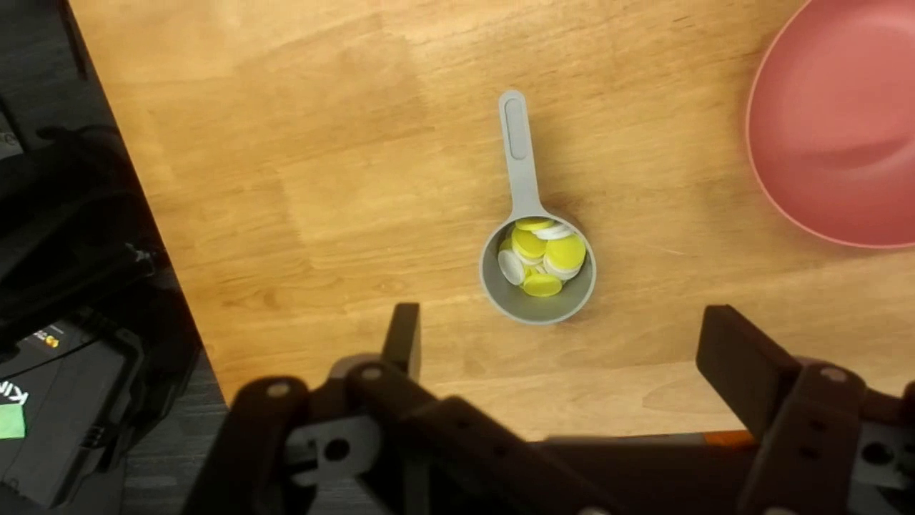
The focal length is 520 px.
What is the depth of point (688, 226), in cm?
41.1
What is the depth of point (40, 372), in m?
1.195
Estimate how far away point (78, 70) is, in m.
1.288
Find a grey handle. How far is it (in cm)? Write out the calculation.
Position in the image: (512, 106)
Edges: (512, 90), (528, 216)
Size in the image = sqrt((528 - 512)**2 + (216 - 90)**2) = 127 px
True size ~ 8.7 cm
Depth = focal length * true size / size in the image = 520 * 8.7 / 127 = 35.6 cm
